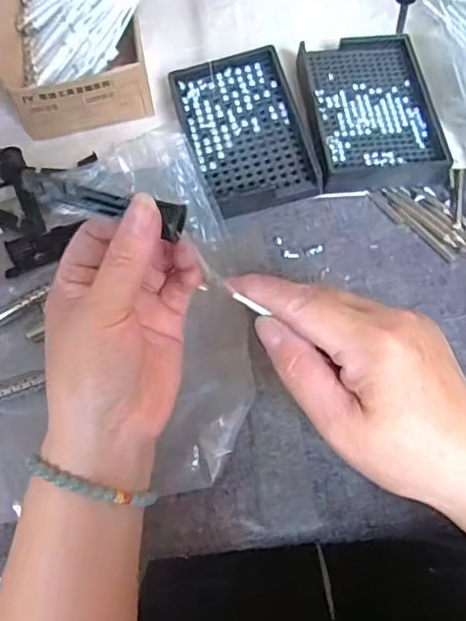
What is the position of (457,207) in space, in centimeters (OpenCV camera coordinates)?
(16.0, -7.3, 41.2)

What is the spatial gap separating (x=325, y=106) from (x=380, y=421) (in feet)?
0.946

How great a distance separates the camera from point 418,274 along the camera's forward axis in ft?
1.297

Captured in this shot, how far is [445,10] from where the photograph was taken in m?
0.463

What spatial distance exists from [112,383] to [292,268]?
0.188m

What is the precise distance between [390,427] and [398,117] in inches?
11.34

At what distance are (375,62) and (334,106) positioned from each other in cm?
5.8

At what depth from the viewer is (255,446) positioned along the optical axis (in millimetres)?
348

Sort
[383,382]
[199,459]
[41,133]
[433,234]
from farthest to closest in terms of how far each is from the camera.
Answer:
[41,133], [433,234], [199,459], [383,382]

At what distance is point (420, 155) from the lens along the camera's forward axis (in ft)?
1.366

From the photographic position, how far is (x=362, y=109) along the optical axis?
43.7cm

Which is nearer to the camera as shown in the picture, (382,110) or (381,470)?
(381,470)

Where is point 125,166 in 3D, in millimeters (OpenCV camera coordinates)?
(-77, -103, 401)

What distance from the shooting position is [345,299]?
0.245m

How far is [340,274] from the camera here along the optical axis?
1.297ft

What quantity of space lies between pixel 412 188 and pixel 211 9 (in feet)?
0.835

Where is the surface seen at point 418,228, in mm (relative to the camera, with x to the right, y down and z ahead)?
(132, -59, 411)

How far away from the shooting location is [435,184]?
430 mm

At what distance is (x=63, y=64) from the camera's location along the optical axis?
0.447 metres

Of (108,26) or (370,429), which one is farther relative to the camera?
(108,26)

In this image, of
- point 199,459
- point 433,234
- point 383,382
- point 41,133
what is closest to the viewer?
point 383,382

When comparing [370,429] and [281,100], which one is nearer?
[370,429]

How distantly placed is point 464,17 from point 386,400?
37.4cm
